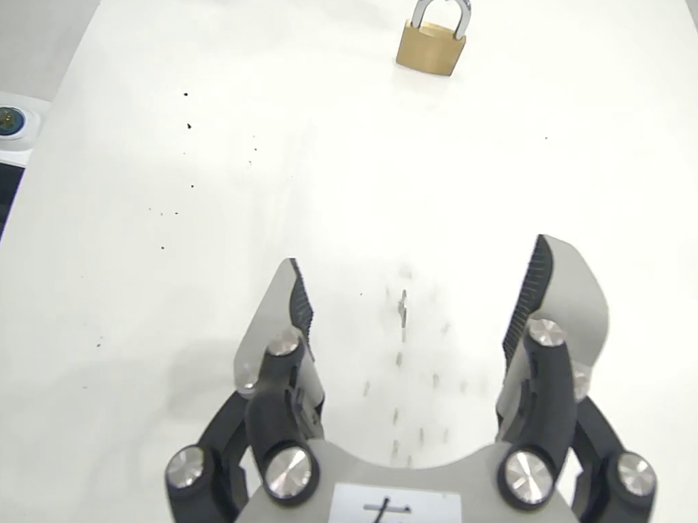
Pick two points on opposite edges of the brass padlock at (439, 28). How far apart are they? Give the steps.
Real span ≈ 4.1 cm
Endpoints: (409, 19), (465, 37)
Apparent span = √((465 - 409)² + (37 - 19)²) = 59 px
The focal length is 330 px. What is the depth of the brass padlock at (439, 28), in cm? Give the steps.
Depth = focal length × real span / apparent span = 330 × 4.1 / 59 = 22.9 cm
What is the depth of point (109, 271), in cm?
15.8
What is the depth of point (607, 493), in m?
0.064
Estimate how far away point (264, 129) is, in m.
0.198
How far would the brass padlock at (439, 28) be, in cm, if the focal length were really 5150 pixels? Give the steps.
Depth = focal length × real span / apparent span = 5150 × 4.1 / 59 = 357.9 cm
